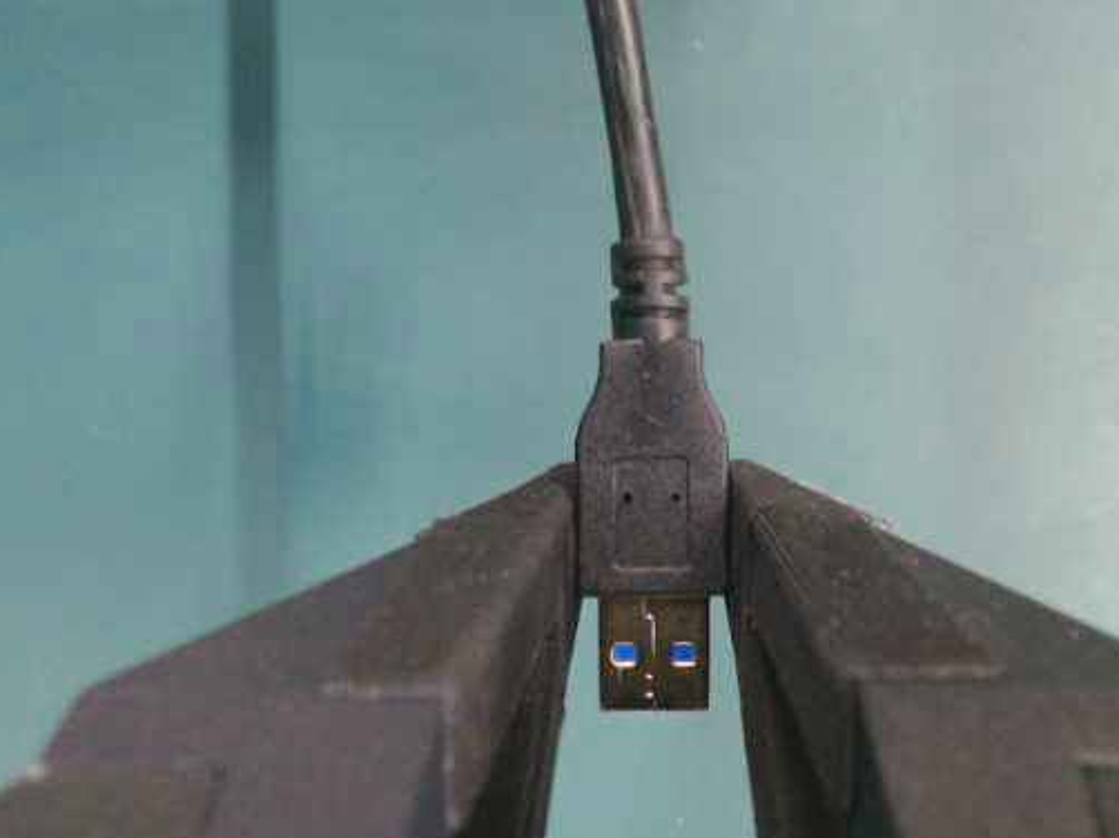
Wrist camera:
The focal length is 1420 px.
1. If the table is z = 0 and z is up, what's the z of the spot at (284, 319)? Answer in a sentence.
It's 0 millimeters up.
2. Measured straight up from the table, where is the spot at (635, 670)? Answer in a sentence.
It's 87 millimeters up.
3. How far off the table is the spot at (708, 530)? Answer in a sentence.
Its height is 89 millimeters.
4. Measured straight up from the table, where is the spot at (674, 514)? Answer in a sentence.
It's 89 millimeters up.
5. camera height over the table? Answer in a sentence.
It's 216 millimeters up.
